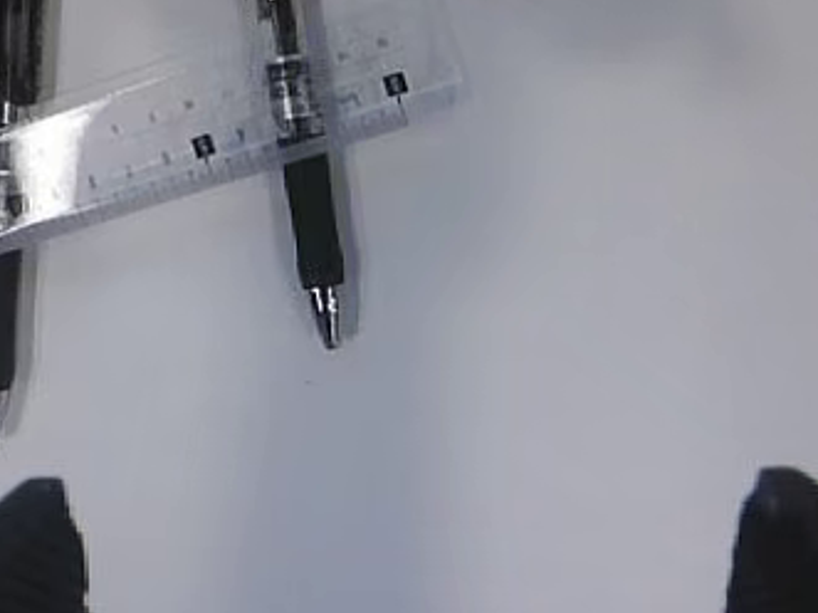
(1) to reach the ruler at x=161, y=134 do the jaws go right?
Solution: No
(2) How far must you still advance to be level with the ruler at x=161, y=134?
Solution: Approx. 188 millimeters
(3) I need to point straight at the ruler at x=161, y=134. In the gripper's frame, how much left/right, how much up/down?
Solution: 55 millimeters to the left; 24 millimeters down
